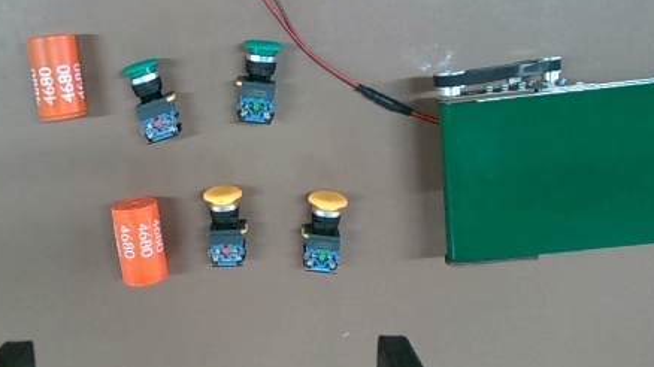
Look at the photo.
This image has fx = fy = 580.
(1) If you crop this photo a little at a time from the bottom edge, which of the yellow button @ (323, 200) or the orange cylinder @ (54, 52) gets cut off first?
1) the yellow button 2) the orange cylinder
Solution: 1) the yellow button
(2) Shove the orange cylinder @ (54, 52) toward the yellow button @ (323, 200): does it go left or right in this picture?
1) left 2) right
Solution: 2) right
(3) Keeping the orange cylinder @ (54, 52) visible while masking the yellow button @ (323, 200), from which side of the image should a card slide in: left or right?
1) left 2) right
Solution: 2) right
